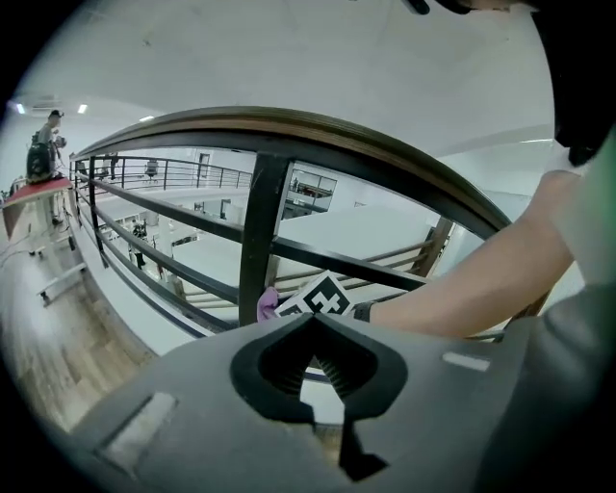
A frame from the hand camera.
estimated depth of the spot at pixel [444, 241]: 4.9 feet
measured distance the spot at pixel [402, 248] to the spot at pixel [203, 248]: 10.0 feet
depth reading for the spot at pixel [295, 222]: 6.0 feet
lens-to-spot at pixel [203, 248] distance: 7.0 feet
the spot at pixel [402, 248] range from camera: 5.6 feet
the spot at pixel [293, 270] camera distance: 6.6 feet
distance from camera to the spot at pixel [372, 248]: 5.8 feet
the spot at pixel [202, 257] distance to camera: 7.2 feet
